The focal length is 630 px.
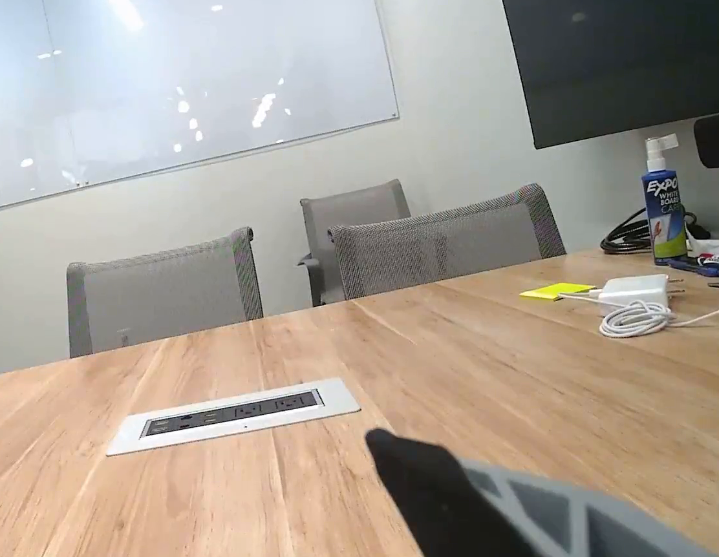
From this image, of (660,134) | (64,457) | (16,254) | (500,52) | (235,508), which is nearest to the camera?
(235,508)

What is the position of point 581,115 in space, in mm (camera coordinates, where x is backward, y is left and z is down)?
(-1350, -450, -323)

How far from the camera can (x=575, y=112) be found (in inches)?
53.90

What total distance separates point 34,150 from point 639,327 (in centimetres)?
280.2

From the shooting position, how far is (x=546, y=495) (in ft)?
0.291

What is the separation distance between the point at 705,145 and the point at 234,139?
2242mm

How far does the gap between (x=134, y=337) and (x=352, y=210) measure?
1.702 m

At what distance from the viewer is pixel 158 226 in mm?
2881

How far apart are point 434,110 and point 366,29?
672mm

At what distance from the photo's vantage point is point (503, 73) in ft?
6.424

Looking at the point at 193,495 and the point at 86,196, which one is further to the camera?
the point at 86,196

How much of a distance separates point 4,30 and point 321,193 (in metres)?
1.732

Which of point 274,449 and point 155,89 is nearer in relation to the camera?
point 274,449

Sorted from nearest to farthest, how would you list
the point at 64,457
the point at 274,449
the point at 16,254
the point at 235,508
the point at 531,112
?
the point at 235,508 → the point at 274,449 → the point at 64,457 → the point at 531,112 → the point at 16,254

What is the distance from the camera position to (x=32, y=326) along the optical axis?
2817 millimetres

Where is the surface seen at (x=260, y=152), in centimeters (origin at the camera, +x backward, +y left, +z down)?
(-293.5, 42.7, -59.9)

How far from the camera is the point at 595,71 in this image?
1246 mm

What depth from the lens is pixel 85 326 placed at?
4.398 ft

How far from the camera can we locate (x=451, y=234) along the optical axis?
135.2 cm

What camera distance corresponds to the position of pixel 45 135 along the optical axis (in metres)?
2.746

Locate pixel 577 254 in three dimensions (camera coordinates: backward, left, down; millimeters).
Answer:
(-1315, -423, -48)

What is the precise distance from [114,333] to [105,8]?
2.093 metres

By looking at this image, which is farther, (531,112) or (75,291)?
(531,112)
